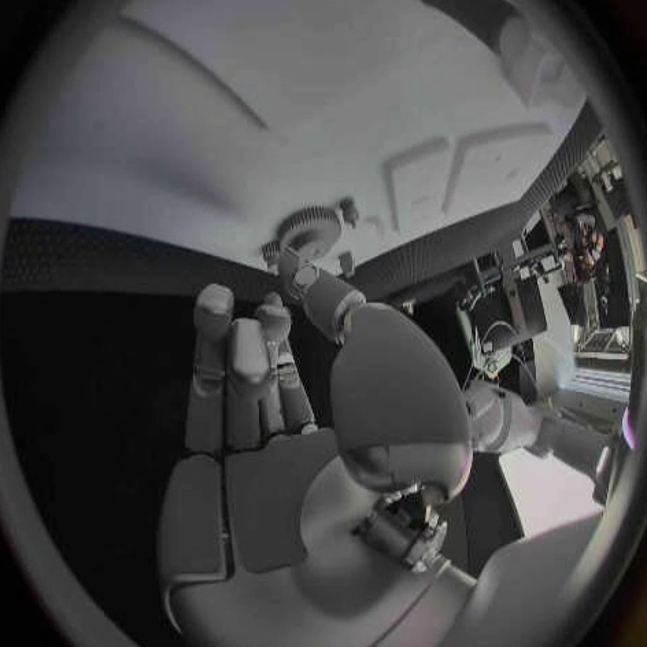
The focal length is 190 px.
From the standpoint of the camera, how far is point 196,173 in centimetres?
7.6

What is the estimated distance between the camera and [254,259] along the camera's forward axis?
18.9cm

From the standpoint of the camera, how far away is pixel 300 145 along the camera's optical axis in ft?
0.285

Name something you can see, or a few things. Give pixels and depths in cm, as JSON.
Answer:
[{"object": "gear", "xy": [307, 233], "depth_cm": 15.0}]

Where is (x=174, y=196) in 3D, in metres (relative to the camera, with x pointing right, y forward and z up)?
(-0.091, 0.081, 0.063)

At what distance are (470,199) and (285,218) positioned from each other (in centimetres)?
21.8

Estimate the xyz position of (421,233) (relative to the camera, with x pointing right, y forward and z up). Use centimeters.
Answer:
(14.5, 23.9, 10.6)

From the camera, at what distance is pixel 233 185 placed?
9.7 cm

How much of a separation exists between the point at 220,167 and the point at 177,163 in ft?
0.081

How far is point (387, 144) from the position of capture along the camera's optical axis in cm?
9.6

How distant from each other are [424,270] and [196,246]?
52.8cm

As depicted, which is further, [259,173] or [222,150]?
[259,173]

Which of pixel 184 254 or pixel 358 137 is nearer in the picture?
pixel 358 137

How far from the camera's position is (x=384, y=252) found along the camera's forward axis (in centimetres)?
28.7

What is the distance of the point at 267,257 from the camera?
16.9 centimetres

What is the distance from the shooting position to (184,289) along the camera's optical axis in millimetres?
192

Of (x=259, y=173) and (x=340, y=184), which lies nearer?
(x=259, y=173)

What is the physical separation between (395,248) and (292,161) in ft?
0.757
